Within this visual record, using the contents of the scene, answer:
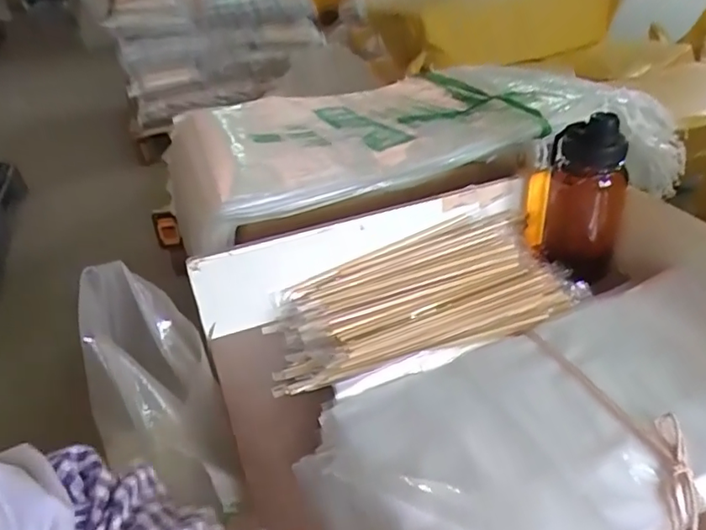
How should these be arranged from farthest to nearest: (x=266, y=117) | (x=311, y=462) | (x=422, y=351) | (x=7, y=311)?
(x=7, y=311) → (x=266, y=117) → (x=422, y=351) → (x=311, y=462)

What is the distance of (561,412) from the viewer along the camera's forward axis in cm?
47.8

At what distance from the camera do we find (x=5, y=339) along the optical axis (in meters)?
1.739

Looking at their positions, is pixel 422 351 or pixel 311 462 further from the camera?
pixel 422 351

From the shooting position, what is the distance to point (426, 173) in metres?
0.723

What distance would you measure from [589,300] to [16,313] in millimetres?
1774

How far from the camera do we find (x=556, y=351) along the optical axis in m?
0.542

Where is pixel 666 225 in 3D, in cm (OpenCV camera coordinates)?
(35.4, -4.5, 63.3)

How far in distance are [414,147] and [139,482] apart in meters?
0.587

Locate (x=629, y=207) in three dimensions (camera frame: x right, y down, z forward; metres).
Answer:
(0.329, -0.069, 0.669)

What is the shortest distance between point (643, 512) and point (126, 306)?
1.814 ft

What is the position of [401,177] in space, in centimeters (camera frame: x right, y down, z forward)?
(6.1, -11.0, 70.9)

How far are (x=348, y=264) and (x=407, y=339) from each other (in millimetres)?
147

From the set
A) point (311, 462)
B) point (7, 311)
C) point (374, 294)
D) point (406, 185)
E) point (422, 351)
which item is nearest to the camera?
point (311, 462)

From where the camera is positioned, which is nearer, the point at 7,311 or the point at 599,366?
the point at 599,366

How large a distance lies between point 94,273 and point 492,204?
0.488m

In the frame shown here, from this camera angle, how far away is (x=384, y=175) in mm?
700

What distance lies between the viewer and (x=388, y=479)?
0.429 m

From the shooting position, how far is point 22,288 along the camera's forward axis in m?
1.824

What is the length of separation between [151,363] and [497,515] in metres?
0.429

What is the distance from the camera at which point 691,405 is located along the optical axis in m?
0.486

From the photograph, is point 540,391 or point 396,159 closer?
point 540,391

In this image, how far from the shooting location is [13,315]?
1781mm
